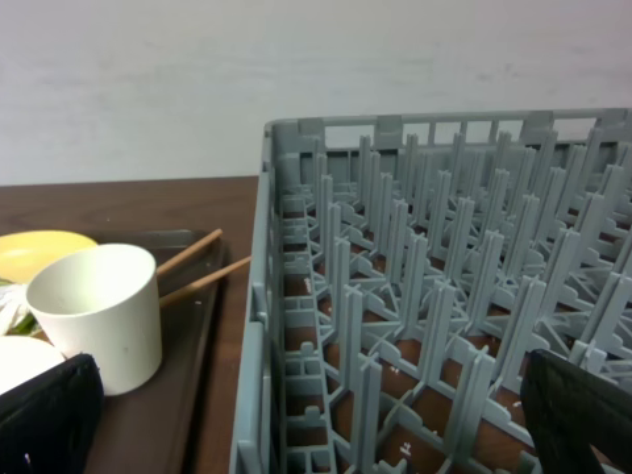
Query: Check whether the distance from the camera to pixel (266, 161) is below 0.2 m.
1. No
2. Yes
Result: 1
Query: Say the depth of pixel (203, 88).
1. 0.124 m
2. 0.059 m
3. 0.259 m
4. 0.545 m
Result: 4
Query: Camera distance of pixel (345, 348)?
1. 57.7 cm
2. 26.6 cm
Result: 2
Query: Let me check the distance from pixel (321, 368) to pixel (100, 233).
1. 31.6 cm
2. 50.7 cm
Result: 1
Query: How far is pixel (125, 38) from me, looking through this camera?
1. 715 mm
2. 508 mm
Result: 2
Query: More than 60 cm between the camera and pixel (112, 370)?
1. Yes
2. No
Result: 2
